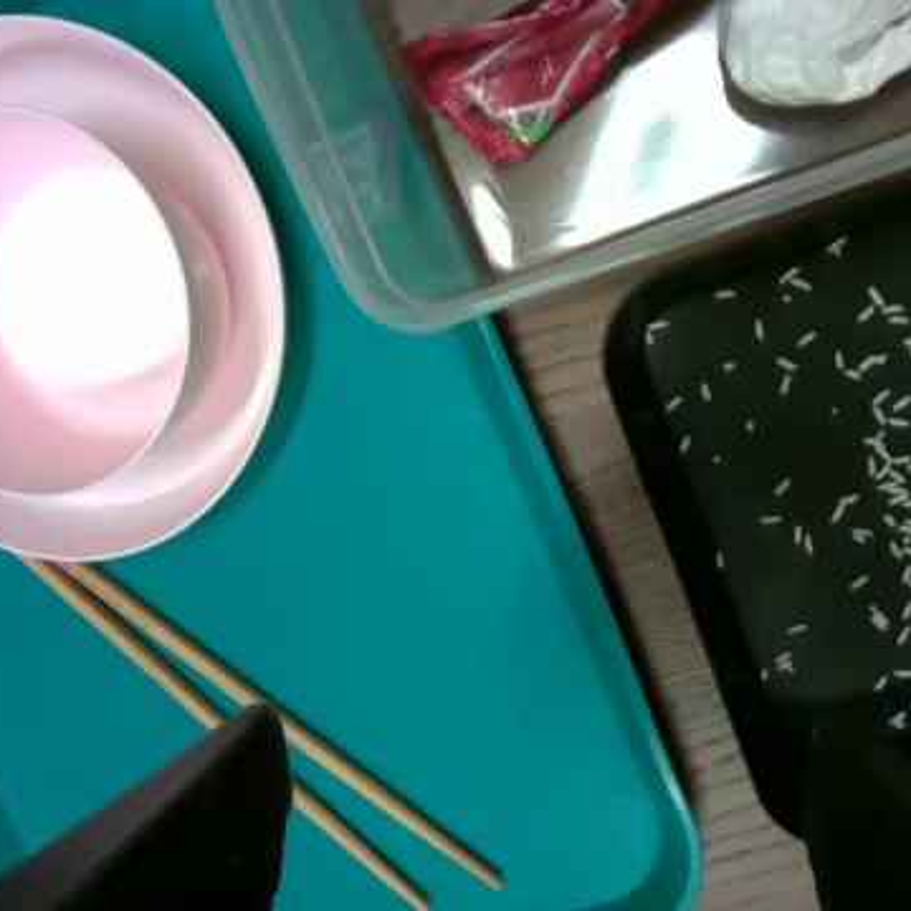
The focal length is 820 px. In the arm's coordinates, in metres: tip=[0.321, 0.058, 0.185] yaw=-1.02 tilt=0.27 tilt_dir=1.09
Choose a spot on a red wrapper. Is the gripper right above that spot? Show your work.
Red wrapper: at (507, 74)
Going straight down, the gripper lands at: (623, 447)
Gap right in the picture ≈ -0.038 m
Gap up in the picture ≈ 0.117 m
Picture right, in the arm's axes = (cos(yaw), sin(yaw)) = (cos(-1.02), sin(-1.02)) = (0.523, -0.852)
Picture up, in the arm's axes = (-sin(yaw), cos(yaw)) = (0.852, 0.523)
Move = gap right * picture right + gap up * picture up = -0.038 * (0.523, -0.852) + 0.117 * (0.852, 0.523) = (0.080, 0.094) m
Target = tip + move = (0.321, 0.058) + (0.080, 0.094) = (0.401, 0.152) m
Length of the move = sqrt(0.080^2 + 0.094^2) = 0.123 m
Lined up (within 0.02 m)? 0.123 >= 0.02, so no
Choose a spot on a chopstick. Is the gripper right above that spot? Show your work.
Chopstick: at (56, 580)
Going straight down, the gripper lands at: (623, 447)
Gap right in the picture ≈ -0.222 m
Gap up in the picture ≈ -0.063 m
Picture right, in the arm's axes = (cos(yaw), sin(yaw)) = (cos(-1.02), sin(-1.02)) = (0.523, -0.852)
Picture up, in the arm's axes = (-sin(yaw), cos(yaw)) = (0.852, 0.523)
Move = gap right * picture right + gap up * picture up = -0.222 * (0.523, -0.852) + (-0.063) * (0.852, 0.523) = (-0.170, 0.156) m
Target = tip + move = (0.321, 0.058) + (-0.170, 0.156) = (0.151, 0.214) m
Length of the move = sqrt((-0.170)^2 + 0.156^2) = 0.231 m
Lined up (within 0.02 m)? 0.231 >= 0.02, so no
